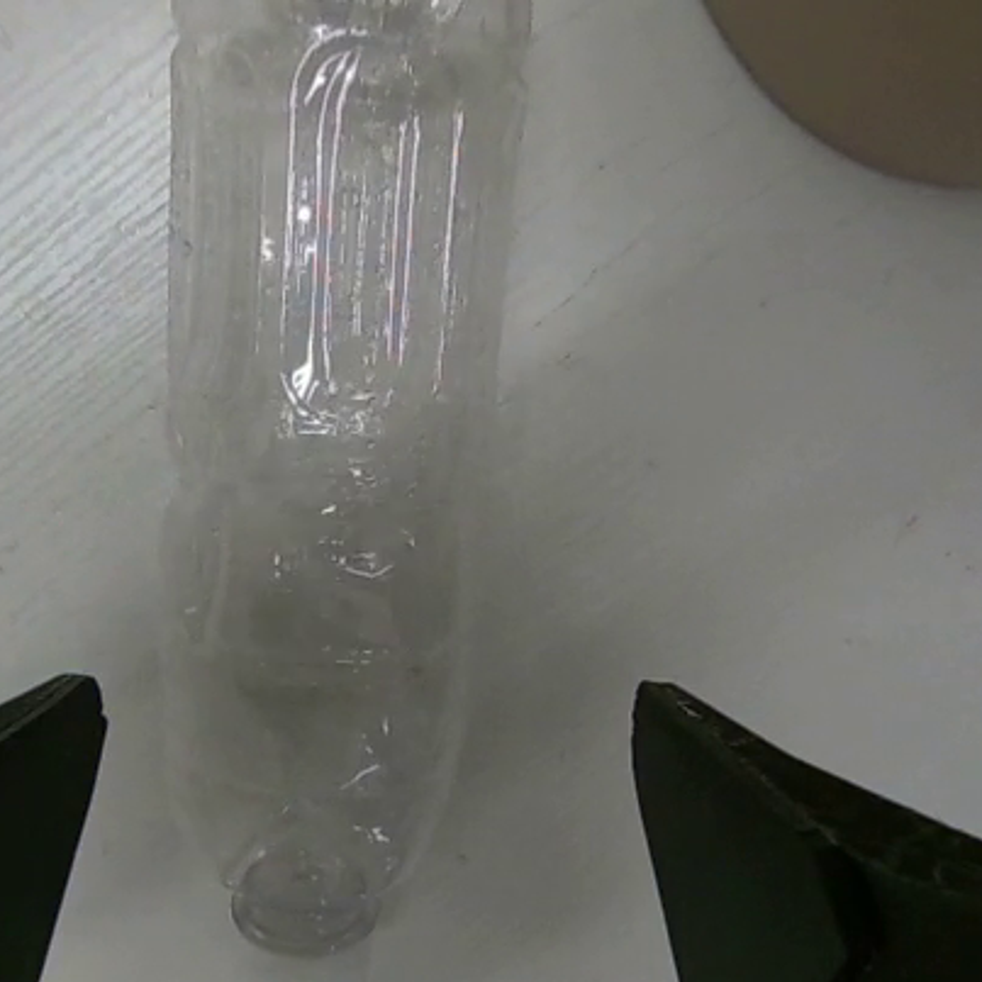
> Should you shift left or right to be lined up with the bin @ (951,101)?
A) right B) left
A) right
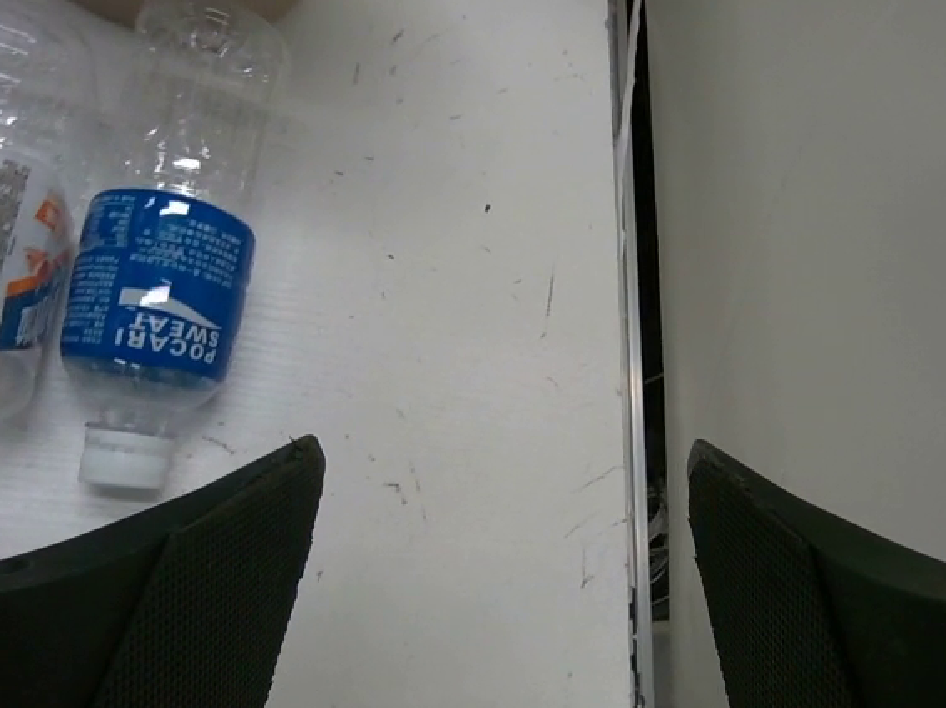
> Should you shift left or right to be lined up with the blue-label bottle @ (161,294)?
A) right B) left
B) left
